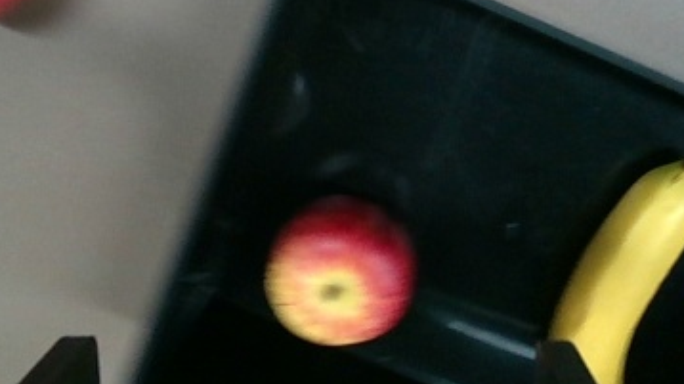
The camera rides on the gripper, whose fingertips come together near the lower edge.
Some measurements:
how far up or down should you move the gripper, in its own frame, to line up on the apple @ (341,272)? 3.8 centimetres down.
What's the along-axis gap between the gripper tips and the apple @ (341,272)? 19.2 centimetres.
